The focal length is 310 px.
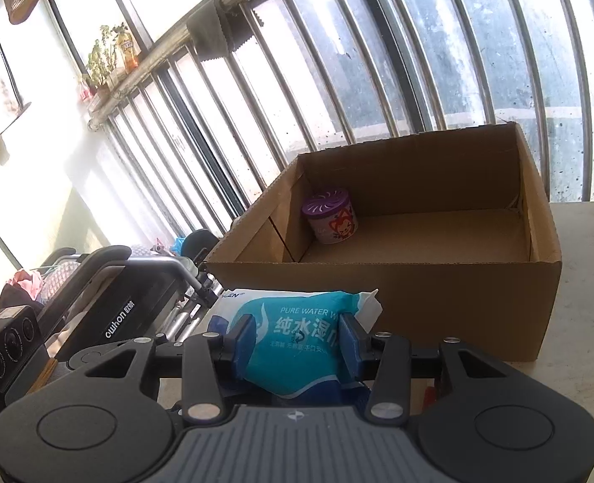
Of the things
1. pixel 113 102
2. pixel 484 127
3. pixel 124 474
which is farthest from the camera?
pixel 113 102

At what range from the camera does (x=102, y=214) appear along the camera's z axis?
4.632ft

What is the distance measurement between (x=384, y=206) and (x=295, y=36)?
0.540 metres

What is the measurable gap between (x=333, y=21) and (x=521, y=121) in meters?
0.507

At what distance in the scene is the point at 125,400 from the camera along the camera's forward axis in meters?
0.054

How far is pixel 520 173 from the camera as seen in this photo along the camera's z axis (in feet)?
0.938

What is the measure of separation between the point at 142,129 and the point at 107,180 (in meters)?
0.465

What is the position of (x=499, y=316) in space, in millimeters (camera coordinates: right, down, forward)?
(134, 49, 173)

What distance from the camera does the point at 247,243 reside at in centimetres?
33.8

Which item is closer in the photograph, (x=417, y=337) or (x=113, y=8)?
(x=417, y=337)

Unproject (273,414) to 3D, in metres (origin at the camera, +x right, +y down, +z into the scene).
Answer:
(-0.005, 0.034, 0.056)

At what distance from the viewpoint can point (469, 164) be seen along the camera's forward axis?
1.040 feet

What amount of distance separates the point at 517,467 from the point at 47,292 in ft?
2.484

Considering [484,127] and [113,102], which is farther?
[113,102]

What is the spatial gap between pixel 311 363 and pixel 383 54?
723 mm

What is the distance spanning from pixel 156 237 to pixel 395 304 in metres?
1.690

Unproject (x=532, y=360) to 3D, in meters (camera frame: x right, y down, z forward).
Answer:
(0.188, 0.094, 0.184)

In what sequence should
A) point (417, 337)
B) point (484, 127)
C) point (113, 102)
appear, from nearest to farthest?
1. point (417, 337)
2. point (484, 127)
3. point (113, 102)

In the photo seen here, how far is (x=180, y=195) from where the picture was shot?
136.5 cm

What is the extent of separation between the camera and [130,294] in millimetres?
537

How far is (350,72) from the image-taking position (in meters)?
0.676

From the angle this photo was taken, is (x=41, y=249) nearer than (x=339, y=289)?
No

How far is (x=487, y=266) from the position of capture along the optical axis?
155mm
